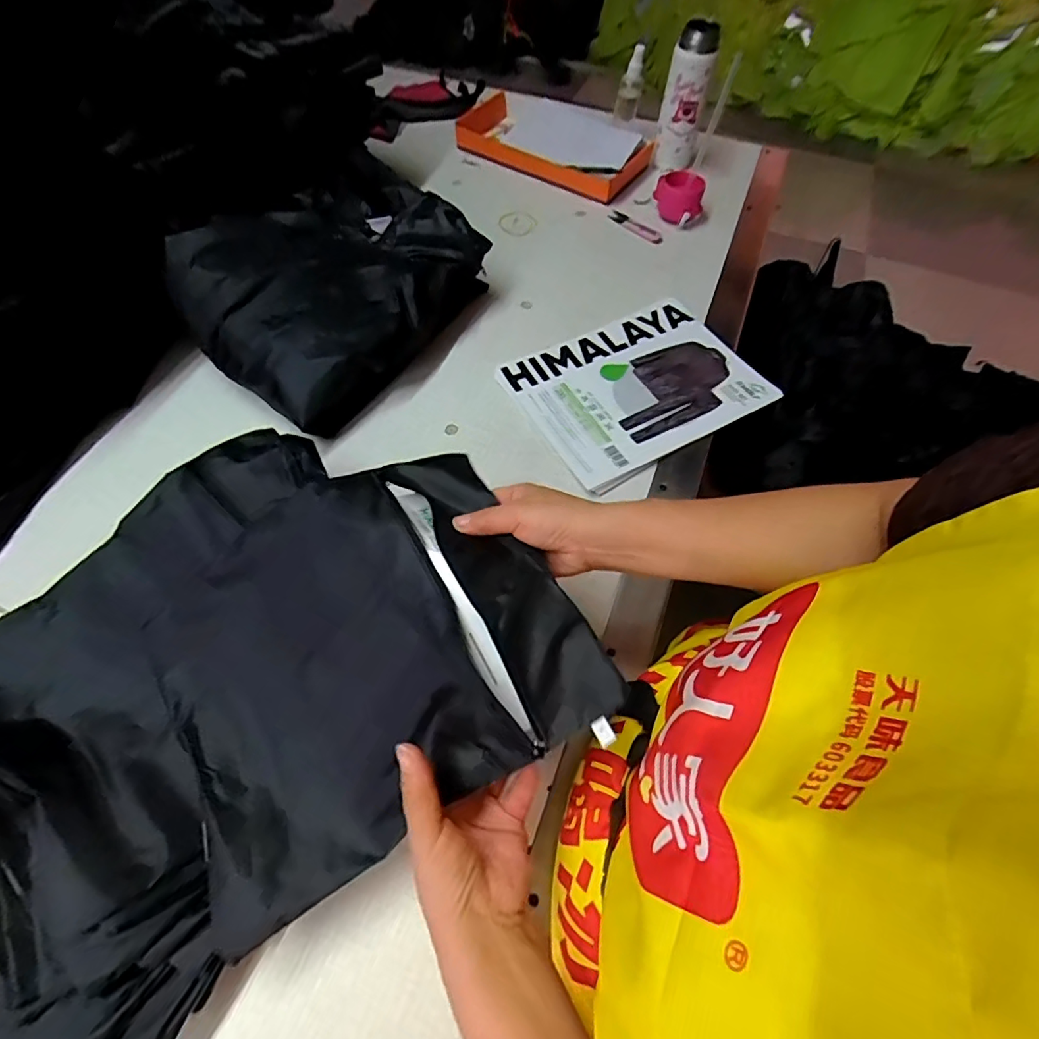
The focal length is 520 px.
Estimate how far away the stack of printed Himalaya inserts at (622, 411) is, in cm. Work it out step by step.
Opposite edges: (496, 371), (781, 395)
Actual size ≈ 35.6 cm
Size in the image = sqrt((781 - 496)^2 + (395 - 371)^2) = 286 px
Distance from the camera = focal length * actual size / size in the image = 520 * 35.6 / 286 = 64.7 cm
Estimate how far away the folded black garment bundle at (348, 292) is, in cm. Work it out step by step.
Opposite edges: (217, 369), (411, 183)
Actual size ≈ 33.0 cm
Size in the image = sqrt((411 - 217)^2 + (369 - 183)^2) = 269 px
Distance from the camera = focal length * actual size / size in the image = 520 * 33.0 / 269 = 63.8 cm
